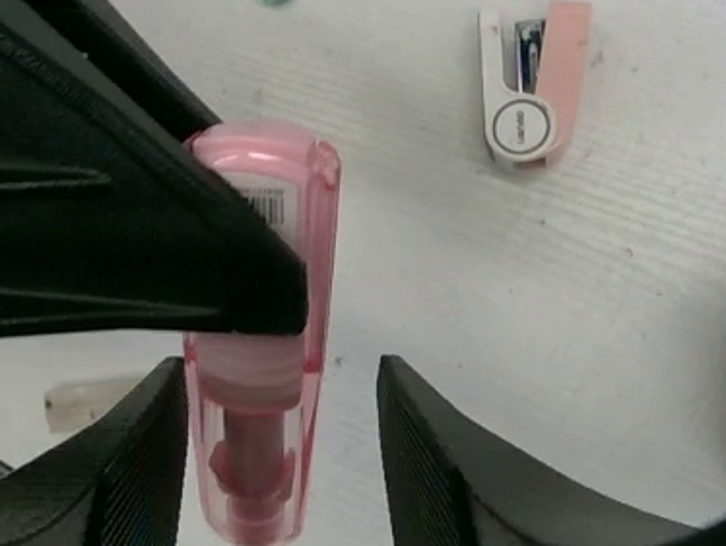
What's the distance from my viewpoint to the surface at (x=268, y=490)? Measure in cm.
13.9
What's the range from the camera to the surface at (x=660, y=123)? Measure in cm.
30.5
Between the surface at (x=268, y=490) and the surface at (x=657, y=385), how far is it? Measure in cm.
20.3
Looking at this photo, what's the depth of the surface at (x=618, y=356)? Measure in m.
0.302
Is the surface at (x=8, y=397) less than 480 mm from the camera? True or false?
true
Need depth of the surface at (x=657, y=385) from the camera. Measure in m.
0.298
